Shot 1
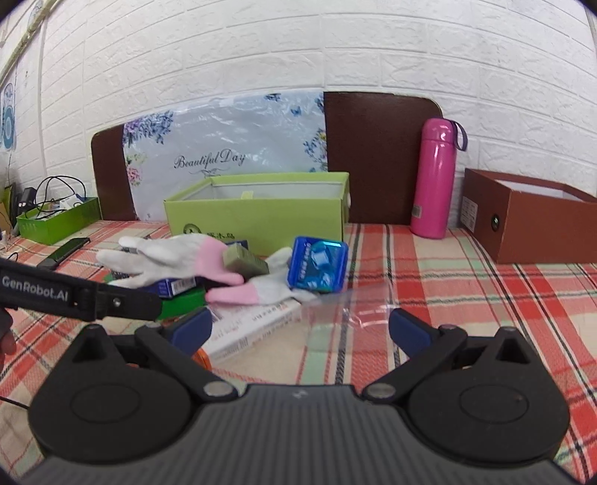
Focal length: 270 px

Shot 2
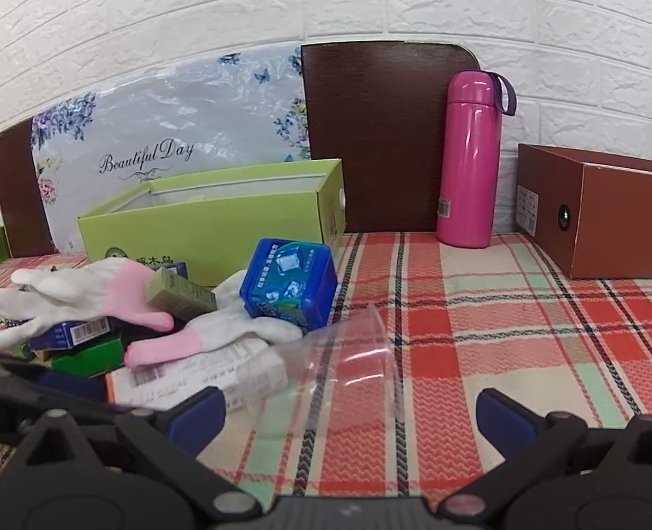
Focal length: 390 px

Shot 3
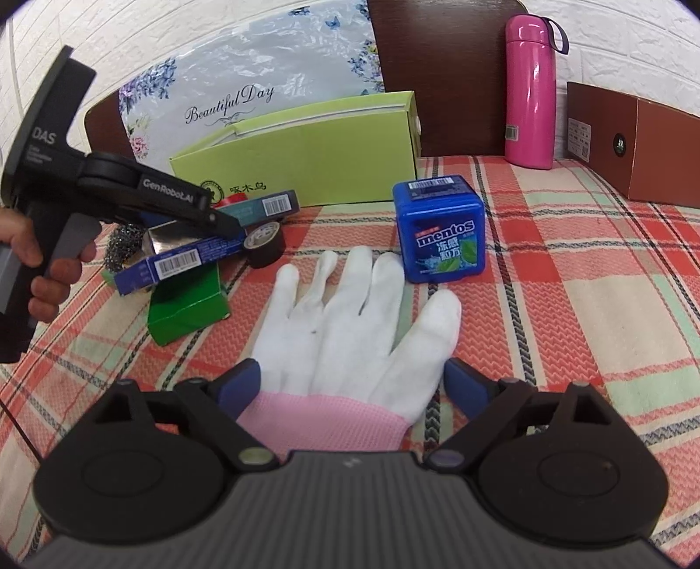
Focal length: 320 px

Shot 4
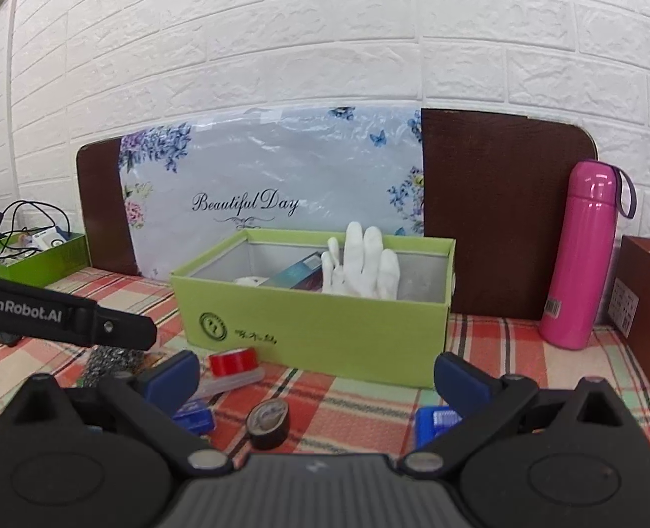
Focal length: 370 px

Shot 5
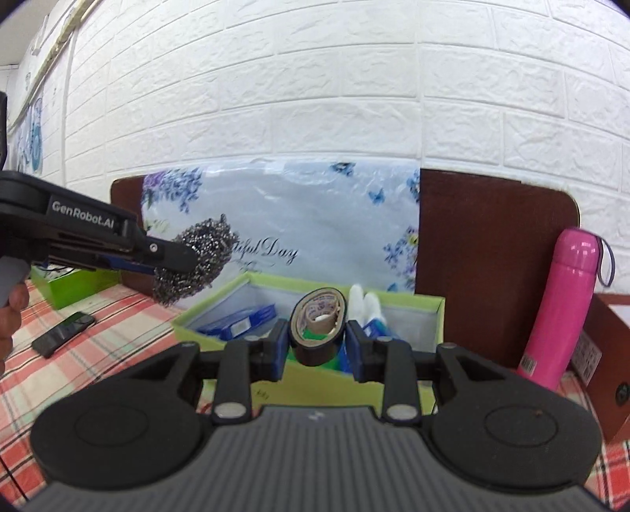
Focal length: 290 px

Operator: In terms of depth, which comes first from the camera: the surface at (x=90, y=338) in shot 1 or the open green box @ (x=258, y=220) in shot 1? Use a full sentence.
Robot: Out of the surface at (x=90, y=338) in shot 1 and the open green box @ (x=258, y=220) in shot 1, closest to the camera is the surface at (x=90, y=338) in shot 1.
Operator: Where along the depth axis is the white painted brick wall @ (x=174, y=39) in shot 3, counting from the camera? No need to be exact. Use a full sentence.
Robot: Along the camera's viewing axis, the white painted brick wall @ (x=174, y=39) in shot 3 is 38cm out.
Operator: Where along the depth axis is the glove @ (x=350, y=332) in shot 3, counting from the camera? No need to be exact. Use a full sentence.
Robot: The glove @ (x=350, y=332) in shot 3 has a depth from the camera of 18cm.
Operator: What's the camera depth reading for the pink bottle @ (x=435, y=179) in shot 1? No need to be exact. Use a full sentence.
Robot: The pink bottle @ (x=435, y=179) in shot 1 is at a depth of 40cm.
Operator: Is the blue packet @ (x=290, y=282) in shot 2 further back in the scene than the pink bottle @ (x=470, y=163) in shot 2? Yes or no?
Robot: No
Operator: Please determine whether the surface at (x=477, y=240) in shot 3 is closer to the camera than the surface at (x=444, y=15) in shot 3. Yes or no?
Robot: Yes
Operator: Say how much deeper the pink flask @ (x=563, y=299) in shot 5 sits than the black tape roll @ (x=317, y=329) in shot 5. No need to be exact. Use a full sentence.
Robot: Relative to the camera, the pink flask @ (x=563, y=299) in shot 5 is deeper than the black tape roll @ (x=317, y=329) in shot 5 by 9cm.
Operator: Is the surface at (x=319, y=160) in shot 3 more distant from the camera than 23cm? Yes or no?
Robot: Yes
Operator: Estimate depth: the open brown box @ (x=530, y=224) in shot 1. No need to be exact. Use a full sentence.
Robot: Seen from the camera, the open brown box @ (x=530, y=224) in shot 1 lies at a depth of 29cm.
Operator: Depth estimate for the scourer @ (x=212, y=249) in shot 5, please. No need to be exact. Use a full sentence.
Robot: The camera sees the scourer @ (x=212, y=249) in shot 5 at a depth of 21cm.
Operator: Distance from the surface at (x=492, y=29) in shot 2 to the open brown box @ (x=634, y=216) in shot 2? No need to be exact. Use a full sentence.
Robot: The open brown box @ (x=634, y=216) in shot 2 and the surface at (x=492, y=29) in shot 2 are 29cm apart.
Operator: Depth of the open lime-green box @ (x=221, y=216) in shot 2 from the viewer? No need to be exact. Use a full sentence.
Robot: The distance from the camera to the open lime-green box @ (x=221, y=216) in shot 2 is 35cm.
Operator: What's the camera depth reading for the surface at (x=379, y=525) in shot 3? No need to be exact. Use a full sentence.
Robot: Seen from the camera, the surface at (x=379, y=525) in shot 3 lies at a depth of 4cm.
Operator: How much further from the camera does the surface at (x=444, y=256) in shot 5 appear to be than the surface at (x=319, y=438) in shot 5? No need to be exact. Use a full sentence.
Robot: The additional distance from the camera to the surface at (x=444, y=256) in shot 5, beyond the surface at (x=319, y=438) in shot 5, is 28cm.
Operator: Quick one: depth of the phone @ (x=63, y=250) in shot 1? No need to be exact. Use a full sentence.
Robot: From the look of it, the phone @ (x=63, y=250) in shot 1 is 45cm from the camera.
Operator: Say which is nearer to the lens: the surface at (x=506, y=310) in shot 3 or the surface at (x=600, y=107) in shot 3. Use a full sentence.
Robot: When the surface at (x=506, y=310) in shot 3 and the surface at (x=600, y=107) in shot 3 are compared by distance to the camera, the closer is the surface at (x=506, y=310) in shot 3.
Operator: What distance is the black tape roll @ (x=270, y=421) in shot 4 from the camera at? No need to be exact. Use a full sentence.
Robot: The distance between the lens and the black tape roll @ (x=270, y=421) in shot 4 is 27cm.
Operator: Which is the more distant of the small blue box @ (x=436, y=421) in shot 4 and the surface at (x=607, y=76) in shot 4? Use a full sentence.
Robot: Of the small blue box @ (x=436, y=421) in shot 4 and the surface at (x=607, y=76) in shot 4, the one with the larger depth is the surface at (x=607, y=76) in shot 4.
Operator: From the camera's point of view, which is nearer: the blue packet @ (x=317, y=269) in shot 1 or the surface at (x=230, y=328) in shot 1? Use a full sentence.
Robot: From the camera's viewpoint, the closer of the blue packet @ (x=317, y=269) in shot 1 and the surface at (x=230, y=328) in shot 1 is the surface at (x=230, y=328) in shot 1.
